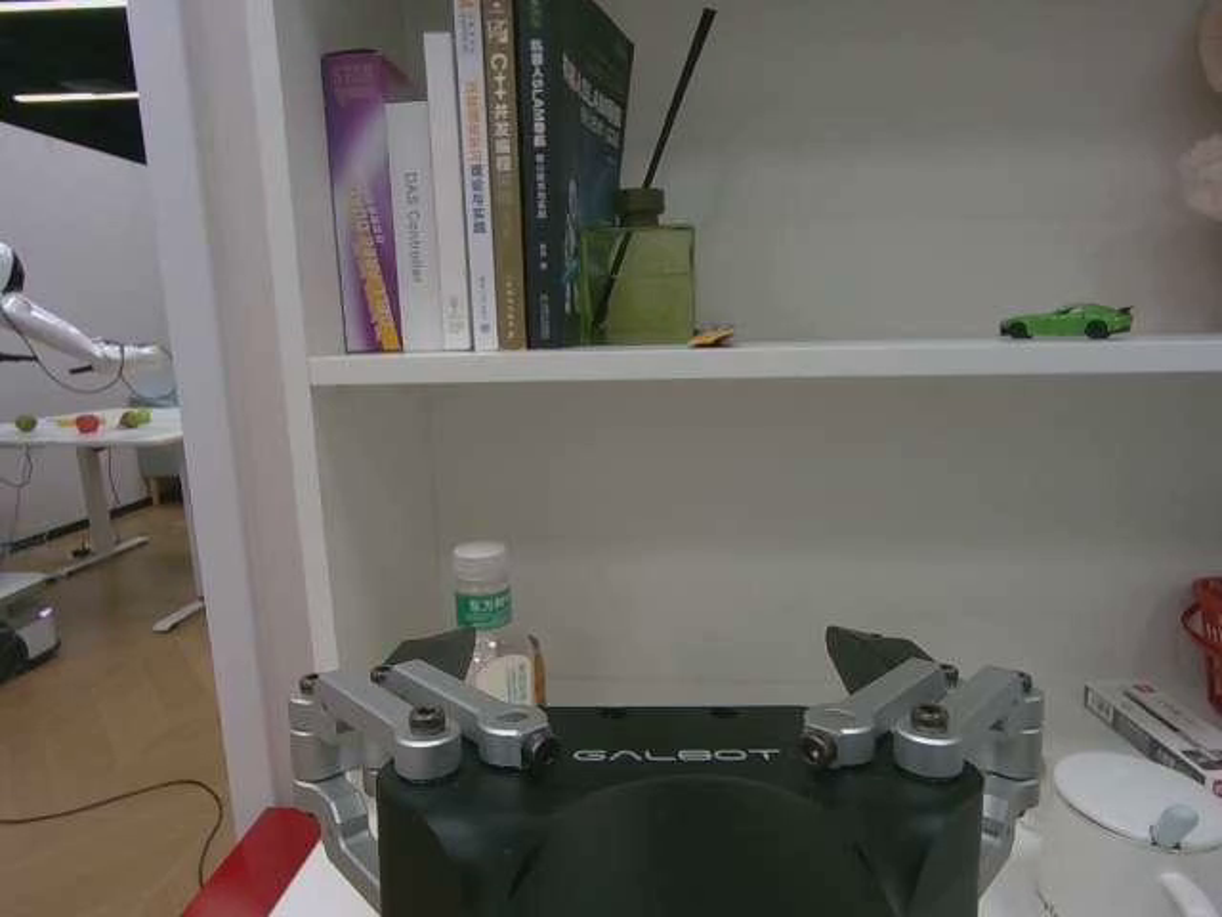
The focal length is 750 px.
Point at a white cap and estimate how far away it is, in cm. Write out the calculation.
Pixel: (482, 562)
Opposite edges: (453, 563), (506, 563)
Size in the image = 506 - 453 = 53 px
True size ≈ 3.8 cm
Depth = focal length · true size / size in the image = 750 · 3.8 / 53 = 53.8 cm
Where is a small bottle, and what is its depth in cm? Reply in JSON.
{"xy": [506, 660], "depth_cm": 54.2}
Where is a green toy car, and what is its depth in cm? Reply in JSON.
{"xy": [1083, 319], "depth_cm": 51.2}
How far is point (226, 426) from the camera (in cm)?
75.5
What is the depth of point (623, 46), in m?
0.628
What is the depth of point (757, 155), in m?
0.665
